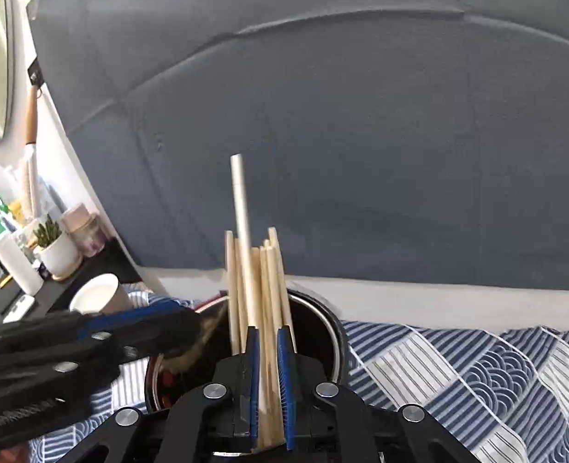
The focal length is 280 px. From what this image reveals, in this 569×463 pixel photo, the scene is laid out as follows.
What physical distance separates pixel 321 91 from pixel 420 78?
0.303ft

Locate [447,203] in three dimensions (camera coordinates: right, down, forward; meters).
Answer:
(0.169, -0.033, 0.261)

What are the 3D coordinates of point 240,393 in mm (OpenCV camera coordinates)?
(-13, 49, 75)

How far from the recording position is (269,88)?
25.4 cm

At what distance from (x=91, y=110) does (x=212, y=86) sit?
22.7 centimetres

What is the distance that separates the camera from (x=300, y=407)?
0.237ft

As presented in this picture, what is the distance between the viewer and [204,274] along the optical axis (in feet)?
1.544

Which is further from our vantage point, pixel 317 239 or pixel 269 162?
pixel 317 239

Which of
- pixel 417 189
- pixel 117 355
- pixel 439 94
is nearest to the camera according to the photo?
pixel 117 355

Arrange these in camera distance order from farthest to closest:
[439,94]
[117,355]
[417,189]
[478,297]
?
1. [478,297]
2. [417,189]
3. [439,94]
4. [117,355]

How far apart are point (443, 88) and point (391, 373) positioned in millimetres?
277

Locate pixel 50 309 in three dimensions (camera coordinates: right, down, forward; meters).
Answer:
(-0.412, 0.125, 0.361)

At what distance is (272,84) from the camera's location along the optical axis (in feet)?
0.823

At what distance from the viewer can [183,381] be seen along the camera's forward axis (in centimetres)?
14.4

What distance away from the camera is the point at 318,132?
0.877 ft

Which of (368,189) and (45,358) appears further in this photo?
(368,189)

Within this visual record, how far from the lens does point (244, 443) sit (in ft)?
0.197

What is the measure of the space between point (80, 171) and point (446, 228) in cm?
58.9

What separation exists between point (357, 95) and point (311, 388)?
239 millimetres

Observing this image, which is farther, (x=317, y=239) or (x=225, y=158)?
(x=317, y=239)

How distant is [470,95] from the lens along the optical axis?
19.2 centimetres

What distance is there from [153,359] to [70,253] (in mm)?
455

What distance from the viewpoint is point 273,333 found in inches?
5.77
